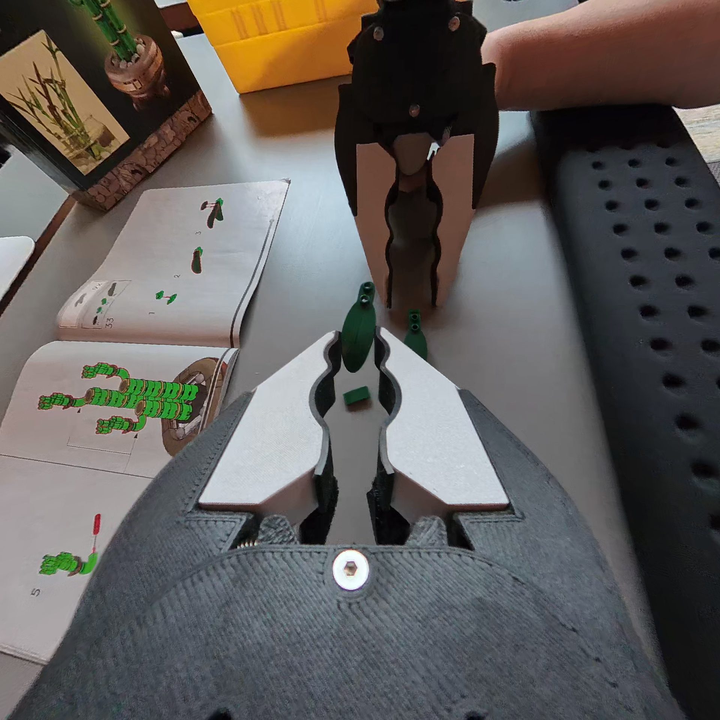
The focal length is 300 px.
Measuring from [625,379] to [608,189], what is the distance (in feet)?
0.479

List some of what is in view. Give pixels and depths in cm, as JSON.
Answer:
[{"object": "open instruction booklet", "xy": [175, 273], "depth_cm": 27.7}, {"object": "yellow bin", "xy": [292, 50], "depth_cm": 35.4}, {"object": "grey table", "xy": [506, 350], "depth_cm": 19.9}]

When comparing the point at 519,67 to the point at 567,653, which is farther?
the point at 519,67

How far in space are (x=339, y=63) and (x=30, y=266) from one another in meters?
0.417

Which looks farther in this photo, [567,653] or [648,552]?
[648,552]

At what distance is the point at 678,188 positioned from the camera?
0.673 feet

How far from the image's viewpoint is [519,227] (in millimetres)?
239

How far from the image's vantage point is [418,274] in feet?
0.774

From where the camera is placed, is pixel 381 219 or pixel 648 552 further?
pixel 381 219

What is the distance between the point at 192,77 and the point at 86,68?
0.371 ft

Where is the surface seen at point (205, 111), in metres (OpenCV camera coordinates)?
(-0.195, -0.314, 0.381)

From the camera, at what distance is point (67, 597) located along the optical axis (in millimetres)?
178

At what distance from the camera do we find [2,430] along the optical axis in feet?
0.759

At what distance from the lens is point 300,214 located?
0.286 m

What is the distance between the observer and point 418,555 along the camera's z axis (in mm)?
52

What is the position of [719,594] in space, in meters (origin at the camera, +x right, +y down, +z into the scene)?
(0.144, 0.094, 0.121)

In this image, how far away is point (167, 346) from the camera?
0.796 ft

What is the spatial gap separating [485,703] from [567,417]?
174 millimetres
